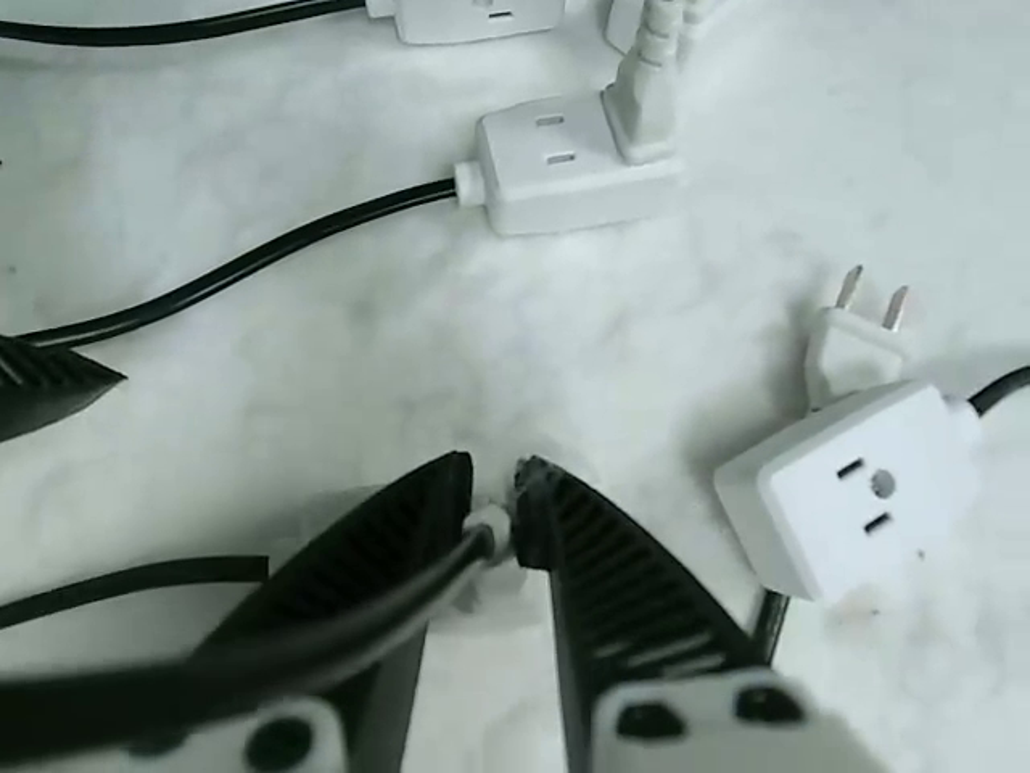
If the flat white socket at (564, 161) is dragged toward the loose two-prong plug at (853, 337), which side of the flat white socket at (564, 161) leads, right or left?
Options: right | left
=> right
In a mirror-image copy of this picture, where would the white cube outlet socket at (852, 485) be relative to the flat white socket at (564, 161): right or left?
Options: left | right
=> left
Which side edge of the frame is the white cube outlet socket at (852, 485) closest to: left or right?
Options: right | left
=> right
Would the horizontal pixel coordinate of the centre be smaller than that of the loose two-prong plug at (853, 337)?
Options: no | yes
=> yes
